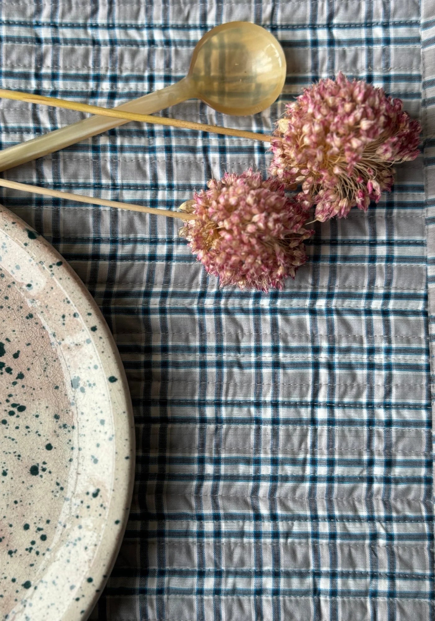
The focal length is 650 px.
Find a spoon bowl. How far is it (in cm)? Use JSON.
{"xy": [238, 69], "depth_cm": 28.5}
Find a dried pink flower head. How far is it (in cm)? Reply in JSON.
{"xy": [341, 145], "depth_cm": 24.4}
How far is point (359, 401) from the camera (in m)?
0.29
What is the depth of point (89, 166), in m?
0.29
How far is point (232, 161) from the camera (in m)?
0.29
